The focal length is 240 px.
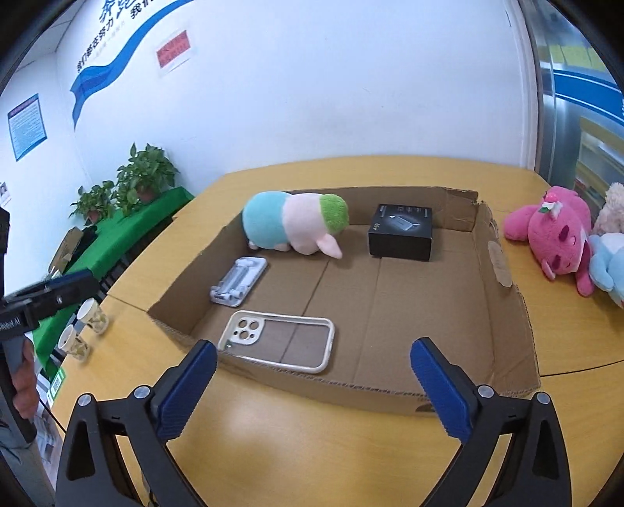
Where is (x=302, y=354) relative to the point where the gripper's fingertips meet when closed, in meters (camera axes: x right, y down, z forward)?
(-0.014, 0.065, 0.148)

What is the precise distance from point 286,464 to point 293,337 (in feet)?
0.519

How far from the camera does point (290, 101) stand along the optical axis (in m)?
0.737

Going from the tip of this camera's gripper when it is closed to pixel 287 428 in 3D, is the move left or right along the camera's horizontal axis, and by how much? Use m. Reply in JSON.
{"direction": "left", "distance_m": 0.027}

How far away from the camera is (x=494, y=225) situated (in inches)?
10.51

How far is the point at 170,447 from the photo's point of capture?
0.201 meters

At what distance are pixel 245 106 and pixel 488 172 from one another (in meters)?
0.930

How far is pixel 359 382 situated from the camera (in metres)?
0.237

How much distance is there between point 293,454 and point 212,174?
1.205 m

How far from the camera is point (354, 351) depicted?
0.266 m

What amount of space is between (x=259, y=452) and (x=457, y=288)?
0.322m

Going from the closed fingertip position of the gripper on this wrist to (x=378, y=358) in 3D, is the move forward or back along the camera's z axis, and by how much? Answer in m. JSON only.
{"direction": "forward", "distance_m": 0.123}

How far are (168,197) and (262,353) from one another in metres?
1.193

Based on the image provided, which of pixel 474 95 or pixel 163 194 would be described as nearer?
pixel 474 95

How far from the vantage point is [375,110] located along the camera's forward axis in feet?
2.236

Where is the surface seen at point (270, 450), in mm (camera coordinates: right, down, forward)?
(-44, 189, 197)

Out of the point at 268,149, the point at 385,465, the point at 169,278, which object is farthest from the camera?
the point at 268,149

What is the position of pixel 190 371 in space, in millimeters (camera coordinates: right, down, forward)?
(-46, 39, 77)

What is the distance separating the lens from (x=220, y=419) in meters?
0.230

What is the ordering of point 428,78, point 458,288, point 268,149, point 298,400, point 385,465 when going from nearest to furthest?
point 385,465 < point 298,400 < point 458,288 < point 428,78 < point 268,149

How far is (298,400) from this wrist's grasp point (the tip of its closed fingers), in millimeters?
152

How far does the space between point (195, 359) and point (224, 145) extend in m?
1.108

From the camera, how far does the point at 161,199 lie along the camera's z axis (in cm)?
107.4

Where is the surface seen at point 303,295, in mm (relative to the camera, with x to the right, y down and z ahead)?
(-13, 36, 348)

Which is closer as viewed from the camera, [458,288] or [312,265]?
[458,288]

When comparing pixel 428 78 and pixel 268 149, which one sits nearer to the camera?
pixel 428 78

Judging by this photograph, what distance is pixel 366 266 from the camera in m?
0.362
